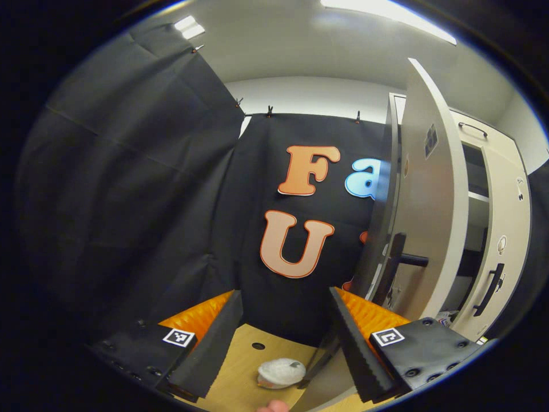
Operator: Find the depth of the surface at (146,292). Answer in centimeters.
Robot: 57.6
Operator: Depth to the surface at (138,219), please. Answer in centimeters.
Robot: 54.8
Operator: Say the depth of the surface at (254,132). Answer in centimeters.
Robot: 100.0
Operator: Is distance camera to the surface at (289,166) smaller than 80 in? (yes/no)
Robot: Yes
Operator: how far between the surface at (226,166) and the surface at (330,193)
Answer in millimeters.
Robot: 576
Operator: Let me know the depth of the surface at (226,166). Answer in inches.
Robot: 37.6
